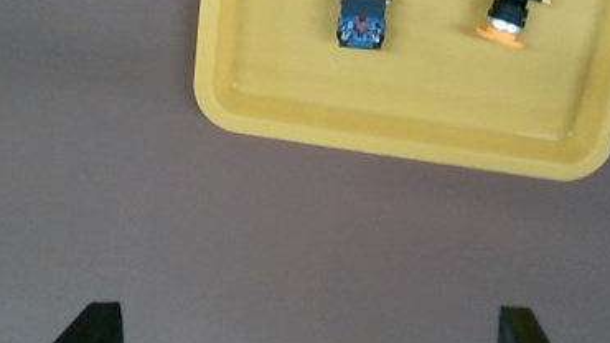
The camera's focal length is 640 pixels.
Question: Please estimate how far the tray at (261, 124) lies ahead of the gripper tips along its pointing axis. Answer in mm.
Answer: Roughly 341 millimeters.

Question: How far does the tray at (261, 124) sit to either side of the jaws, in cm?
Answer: Left: 6.3 centimeters.

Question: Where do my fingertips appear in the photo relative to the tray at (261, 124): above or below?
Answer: Below.

